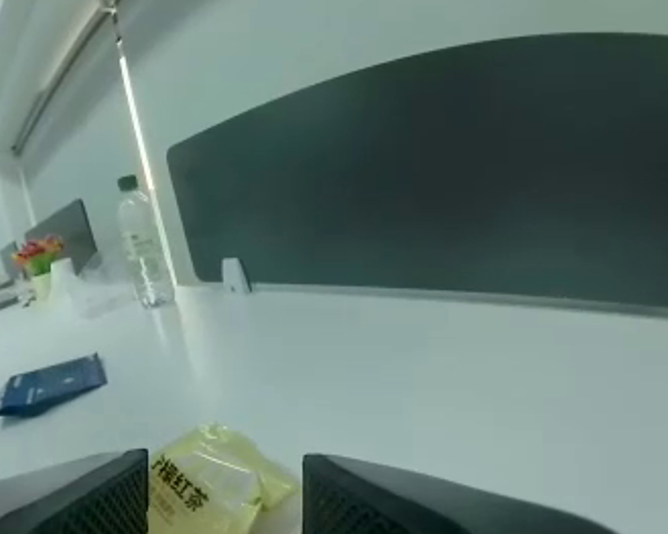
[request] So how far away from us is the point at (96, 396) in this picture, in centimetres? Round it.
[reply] roughly 20 centimeters
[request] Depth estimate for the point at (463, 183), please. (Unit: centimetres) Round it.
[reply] roughly 31 centimeters
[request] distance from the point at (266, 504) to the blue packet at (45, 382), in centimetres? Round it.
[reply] roughly 26 centimeters
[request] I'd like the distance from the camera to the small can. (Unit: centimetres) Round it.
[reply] small can not found
